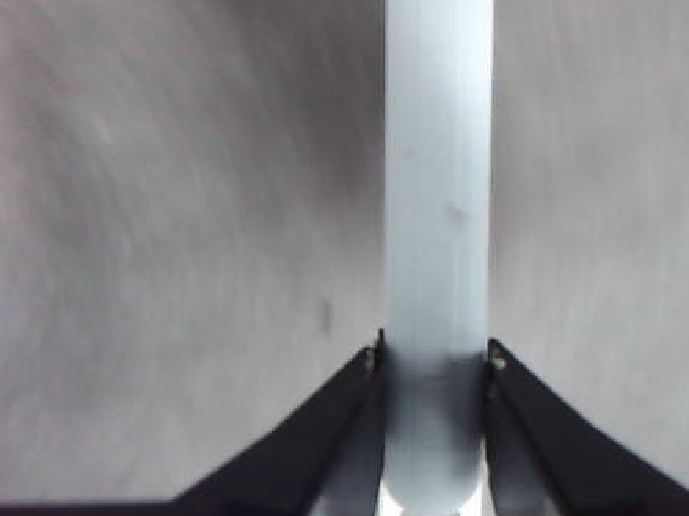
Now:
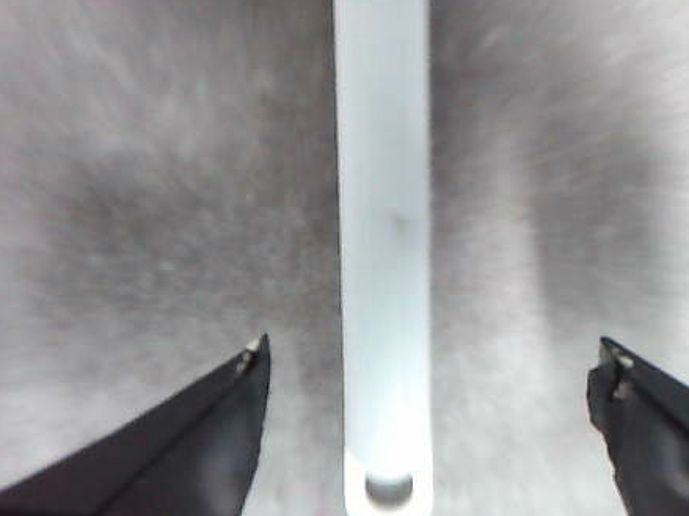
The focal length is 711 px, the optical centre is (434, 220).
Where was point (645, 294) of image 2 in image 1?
[611, 55]
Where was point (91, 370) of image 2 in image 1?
[277, 210]
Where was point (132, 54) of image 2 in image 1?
[234, 14]
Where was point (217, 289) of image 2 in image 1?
[333, 139]
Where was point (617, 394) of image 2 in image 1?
on the gripper
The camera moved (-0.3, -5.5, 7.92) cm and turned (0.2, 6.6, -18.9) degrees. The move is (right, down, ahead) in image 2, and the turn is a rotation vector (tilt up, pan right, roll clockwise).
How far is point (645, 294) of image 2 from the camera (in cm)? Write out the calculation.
Same point in image 1: (611, 55)
Lens distortion: small
Without the rotation = (611, 55) rotated by (-0.2, -6.6, 18.9) degrees = (569, 113)
Disparity in y = 113 − 294 = -181 px
Pixels from centre = 113 − 220 = -107 px
Depth = (focal length × move down − pixels from centre × move ahead) / disparity = (711 × (-5.5) − (-107) × 7.92) / (-181) = (-3910.5 − (-847.44)) / (-181) = -3063.06 / (-181) = 16.9 cm
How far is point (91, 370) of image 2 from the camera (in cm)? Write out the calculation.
Same point in image 1: (277, 210)
Lens distortion: small
Without the rotation = (277, 210) rotated by (-0.2, -6.6, 18.9) degrees = (202, 147)
Disparity in y = 147 − 370 = -223 px
Pixels from centre = 147 − 220 = -73 px
Depth = (focal length × move down − pixels from centre × move ahead) / disparity = (711 × (-5.5) − (-73) × 7.92) / (-223) = (-3910.5 − (-578.16)) / (-223) = -3332.34 / (-223) = 14.9 cm
